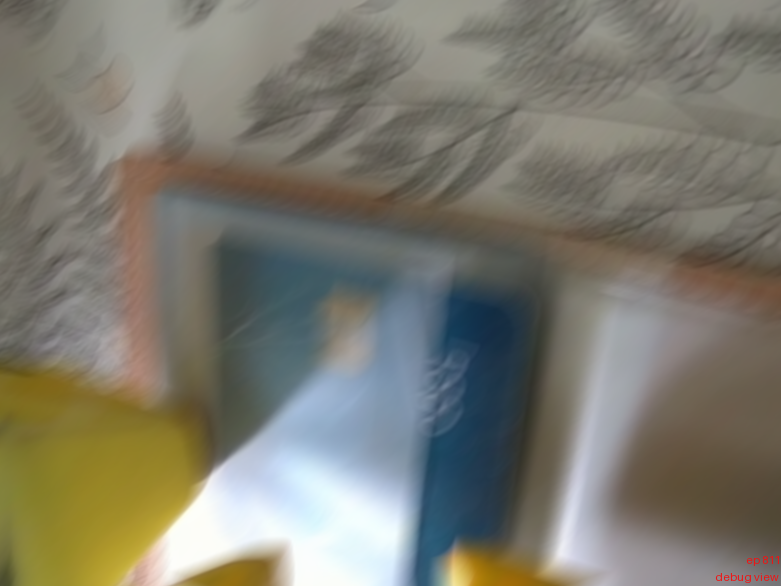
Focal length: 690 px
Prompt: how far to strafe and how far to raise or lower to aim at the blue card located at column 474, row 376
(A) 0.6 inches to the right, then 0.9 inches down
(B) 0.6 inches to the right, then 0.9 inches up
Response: B

